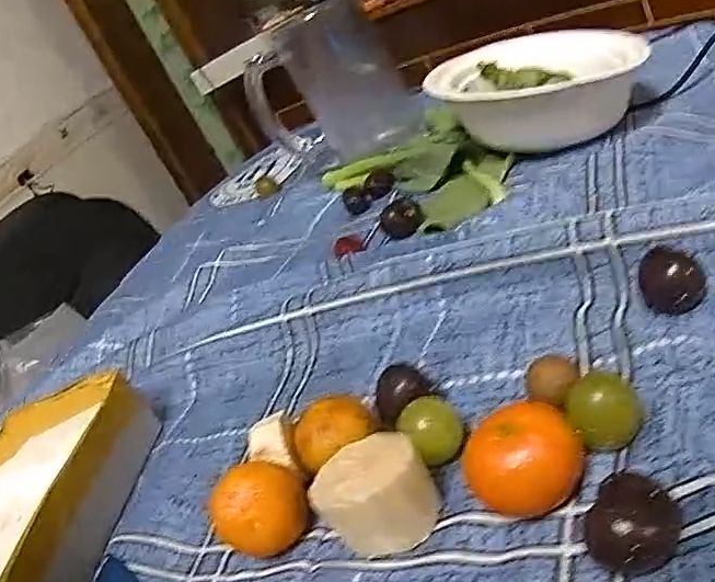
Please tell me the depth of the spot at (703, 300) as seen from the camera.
23.8 centimeters
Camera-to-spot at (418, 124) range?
55.6 centimeters
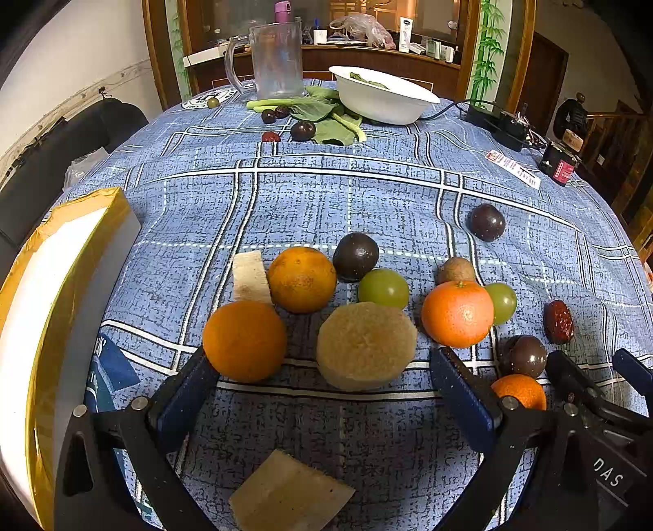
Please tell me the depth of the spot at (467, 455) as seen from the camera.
8.0 centimeters
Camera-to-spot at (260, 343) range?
8.8 centimeters
